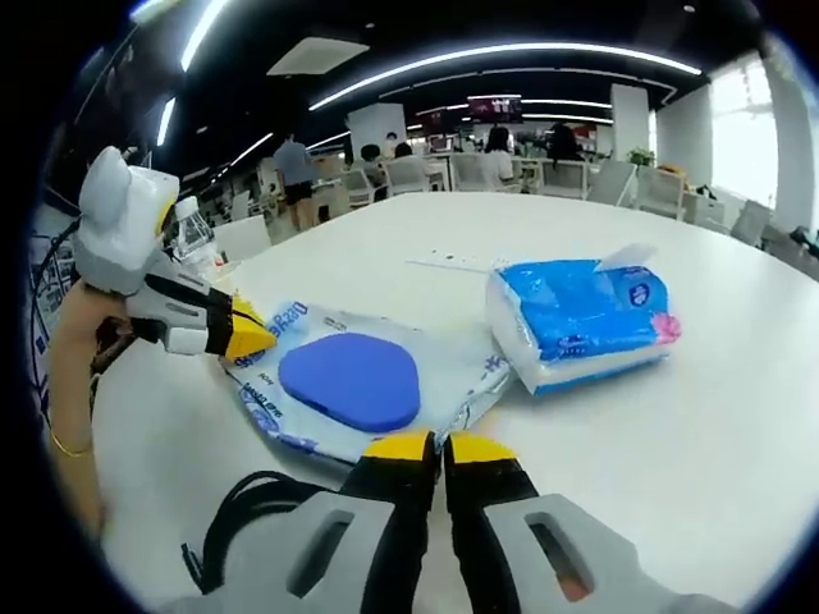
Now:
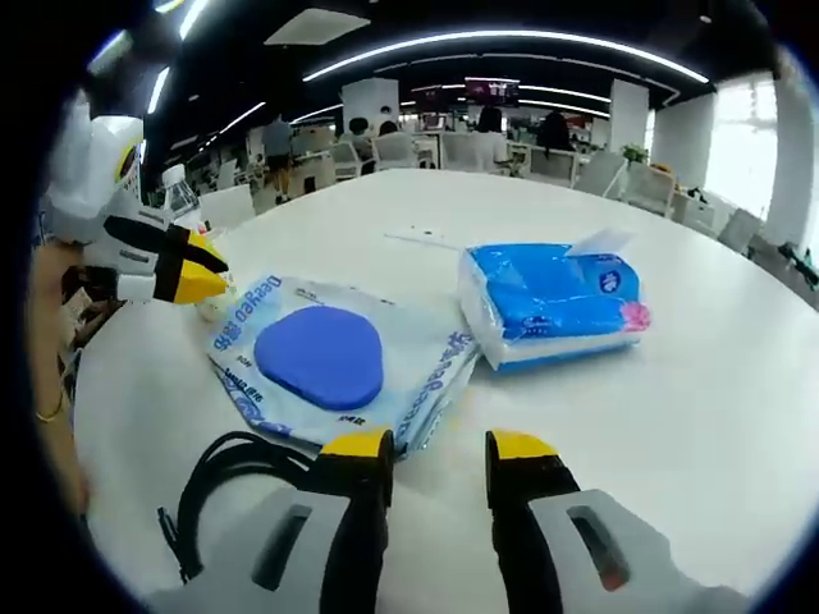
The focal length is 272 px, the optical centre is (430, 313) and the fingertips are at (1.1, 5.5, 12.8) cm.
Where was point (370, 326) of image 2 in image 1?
[405, 354]
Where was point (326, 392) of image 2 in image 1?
[361, 414]
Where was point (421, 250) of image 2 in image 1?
[444, 274]
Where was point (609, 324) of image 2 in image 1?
[642, 338]
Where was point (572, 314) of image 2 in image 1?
[605, 330]
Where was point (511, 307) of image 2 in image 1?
[546, 327]
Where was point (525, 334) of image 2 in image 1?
[563, 355]
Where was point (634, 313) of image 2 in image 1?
[665, 325]
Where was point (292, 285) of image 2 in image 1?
[320, 314]
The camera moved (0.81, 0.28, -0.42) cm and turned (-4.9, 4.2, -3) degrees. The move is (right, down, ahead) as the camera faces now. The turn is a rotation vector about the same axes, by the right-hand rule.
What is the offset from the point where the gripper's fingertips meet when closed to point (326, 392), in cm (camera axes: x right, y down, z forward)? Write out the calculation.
Same point in image 1: (361, 414)
Lens distortion: too large to triangulate
Estimated depth ~ 15.3 cm
Right of the camera ~ -6.4 cm
Down from the camera ~ 4.8 cm
From the fingertips = (right, down, depth) - fingertips = (-6.4, 4.8, 15.3) - (1.1, 5.5, 12.8) = (-7.5, -0.7, 2.5) cm
Between the fingers? no
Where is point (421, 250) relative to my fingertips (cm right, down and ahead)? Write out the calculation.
Same point in image 1: (444, 274)
Lens distortion: small
Without the rotation = (444, 274) rotated by (4.9, -4.2, 3) degrees = (427, 250)
Shift in x = 427 - 421 = 6 px, too small to triangulate
Estimated depth ~ 33.1 cm
Right of the camera = (x - centre x) * depth / focal length = (421 - 430) * 33.1 / 272 = -1.1 cm
Down from the camera = (y - centre y) * depth / focal length = (250 - 313) * 33.1 / 272 = -7.7 cm
From the fingertips = (right, down, depth) - fingertips = (-1.1, -7.7, 33.1) - (1.1, 5.5, 12.8) = (-2.2, -13.2, 20.3) cm
Between the fingers? no
